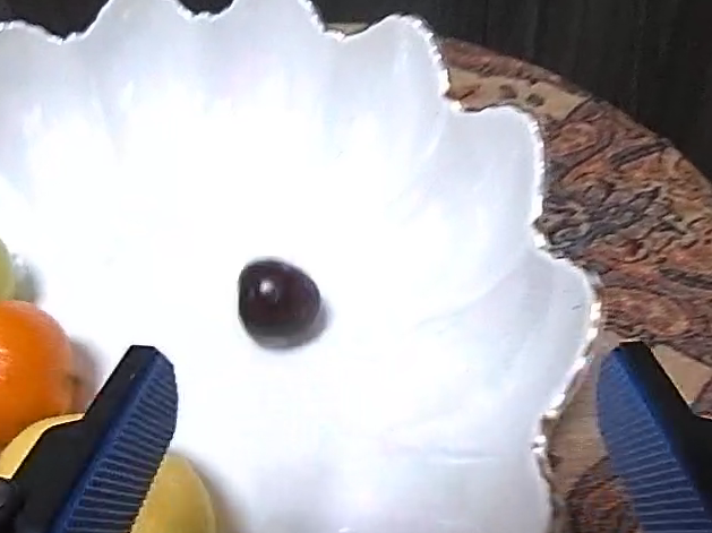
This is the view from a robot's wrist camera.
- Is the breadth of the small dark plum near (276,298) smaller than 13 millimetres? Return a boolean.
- false
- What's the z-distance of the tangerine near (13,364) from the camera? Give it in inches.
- about 6.8 inches
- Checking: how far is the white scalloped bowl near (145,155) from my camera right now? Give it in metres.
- about 0.277 metres
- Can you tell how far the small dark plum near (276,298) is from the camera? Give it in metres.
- about 0.214 metres
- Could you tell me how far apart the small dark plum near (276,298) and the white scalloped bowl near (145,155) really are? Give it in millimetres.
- about 102 millimetres
